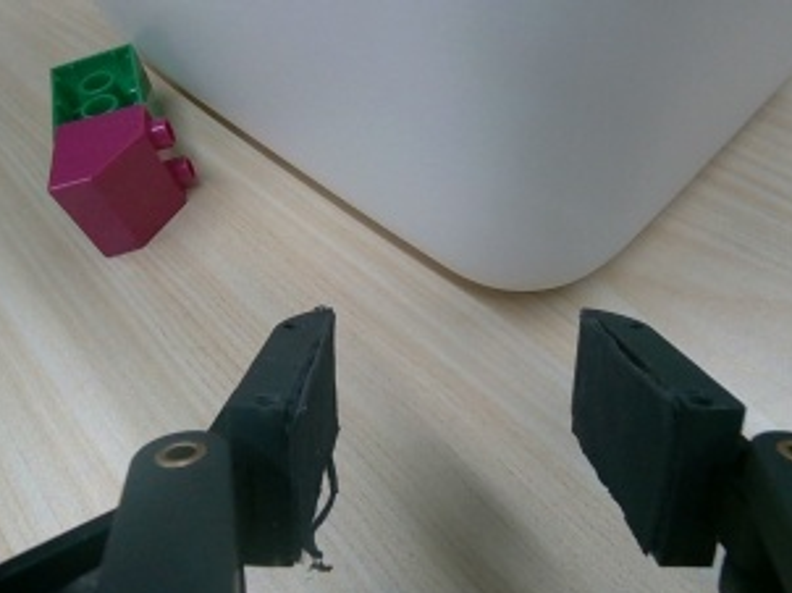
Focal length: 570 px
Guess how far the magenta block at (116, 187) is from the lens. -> 174 mm
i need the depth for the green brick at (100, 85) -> 213 mm
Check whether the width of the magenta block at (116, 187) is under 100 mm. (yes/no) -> Yes
